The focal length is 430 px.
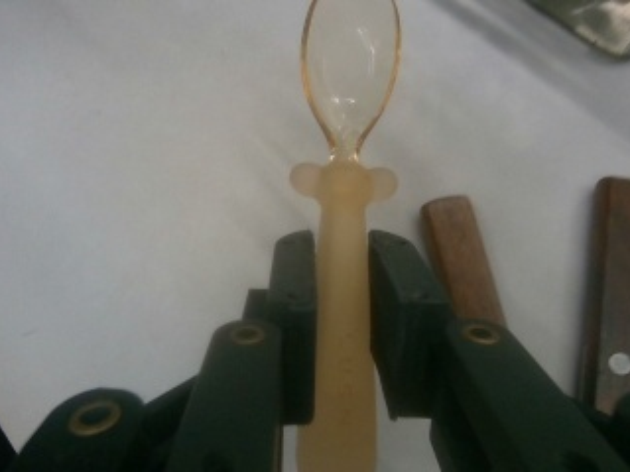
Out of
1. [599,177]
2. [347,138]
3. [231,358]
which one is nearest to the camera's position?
[231,358]

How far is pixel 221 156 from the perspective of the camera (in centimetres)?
16.0

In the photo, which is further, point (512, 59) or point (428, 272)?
point (512, 59)

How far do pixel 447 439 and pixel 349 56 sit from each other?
92 millimetres

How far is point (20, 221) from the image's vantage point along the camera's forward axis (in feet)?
0.51

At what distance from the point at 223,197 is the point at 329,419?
98mm

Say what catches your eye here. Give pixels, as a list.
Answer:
- pale amber see-through spoon [351, 67]

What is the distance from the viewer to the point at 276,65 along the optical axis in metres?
0.17

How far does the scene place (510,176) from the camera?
15.4 centimetres

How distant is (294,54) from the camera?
17.5 centimetres

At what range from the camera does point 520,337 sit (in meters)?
0.14

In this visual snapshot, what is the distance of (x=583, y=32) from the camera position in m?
0.17

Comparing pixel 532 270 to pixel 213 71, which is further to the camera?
pixel 213 71

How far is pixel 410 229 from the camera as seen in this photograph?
0.485ft

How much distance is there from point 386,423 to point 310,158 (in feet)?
0.30

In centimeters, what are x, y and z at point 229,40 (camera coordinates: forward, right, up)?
(17.9, -3.6, 8.3)

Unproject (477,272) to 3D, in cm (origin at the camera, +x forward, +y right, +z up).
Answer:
(13.2, 5.0, -1.1)

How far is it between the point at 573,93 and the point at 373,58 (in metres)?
0.10
